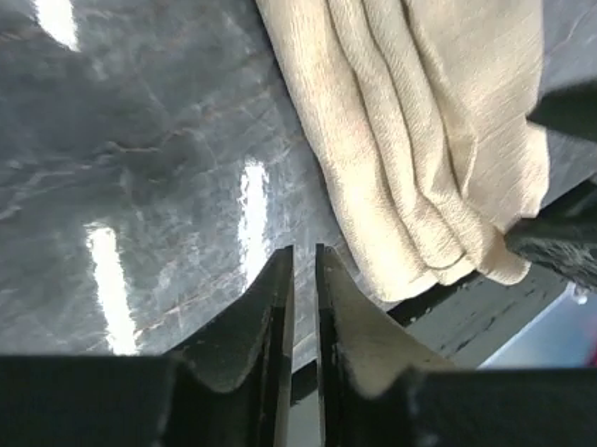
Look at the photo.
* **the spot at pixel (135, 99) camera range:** 12.2 cm
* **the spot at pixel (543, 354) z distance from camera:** 55.1 cm
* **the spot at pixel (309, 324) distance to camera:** 22.4 cm
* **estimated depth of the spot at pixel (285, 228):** 18.1 cm
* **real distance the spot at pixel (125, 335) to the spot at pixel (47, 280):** 3.4 cm
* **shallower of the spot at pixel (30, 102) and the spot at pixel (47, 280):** the spot at pixel (30, 102)
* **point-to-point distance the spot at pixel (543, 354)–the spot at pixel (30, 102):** 55.5 cm
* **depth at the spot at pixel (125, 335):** 15.9 cm
